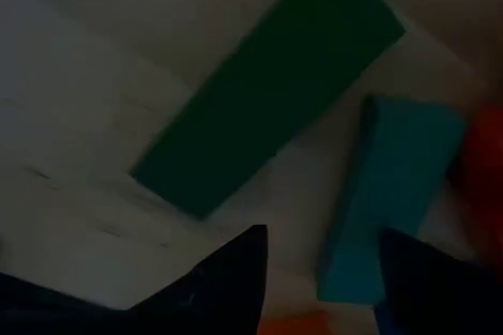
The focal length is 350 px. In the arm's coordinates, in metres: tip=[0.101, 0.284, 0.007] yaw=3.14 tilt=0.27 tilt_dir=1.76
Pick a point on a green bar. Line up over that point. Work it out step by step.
Green bar: at (271, 96)
Going straight down, the gripper lands at: (323, 216)
Offset right in the image ≈ -0.016 m
Offset up in the image ≈ 0.045 m
Image right, in the arm's axes = (cos(yaw), sin(yaw)) = (cos(3.14), sin(3.14)) = (-1.000, 0.002)
Image up, in the arm's axes = (-sin(yaw), cos(yaw)) = (-0.002, -1.000)
Move = offset right × image right + offset up × image up = -0.016 × (-1.000, 0.002) + 0.045 × (-0.002, -1.000) = (0.016, -0.045) m
Goal = tip + move = (0.101, 0.284) + (0.016, -0.045) = (0.117, 0.239) m
Distance to move = √(0.016² + (-0.045)²) = 0.048 m
Already lined up (within 0.02 m)? 0.048 ≥ 0.02, so no
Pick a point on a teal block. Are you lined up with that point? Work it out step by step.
Teal block: at (387, 203)
Going straight down, the gripper lands at: (323, 216)
Offset right in the image ≈ 0.018 m
Offset up in the image ≈ 0.011 m
Image right, in the arm's axes = (cos(yaw), sin(yaw)) = (cos(3.14), sin(3.14)) = (-1.000, 0.002)
Image up, in the arm's axes = (-sin(yaw), cos(yaw)) = (-0.002, -1.000)
Move = offset right × image right + offset up × image up = 0.018 × (-1.000, 0.002) + 0.011 × (-0.002, -1.000) = (-0.018, -0.011) m
Goal = tip + move = (0.101, 0.284) + (-0.018, -0.011) = (0.083, 0.273) m
Distance to move = √((-0.018)² + (-0.011)²) = 0.021 m
Lined up (within 0.02 m)? 0.021 ≥ 0.02, so no
